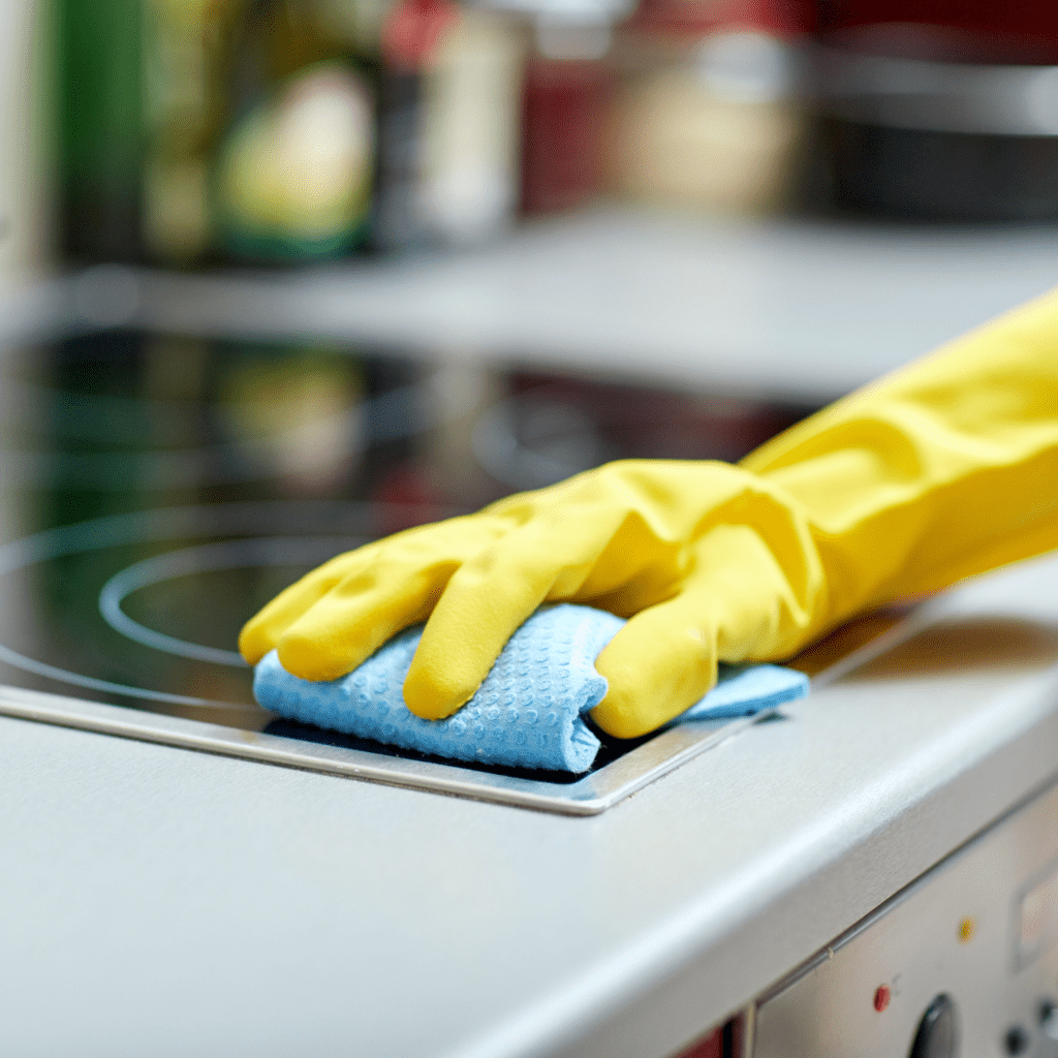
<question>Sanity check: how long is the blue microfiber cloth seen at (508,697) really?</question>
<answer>180 millimetres</answer>
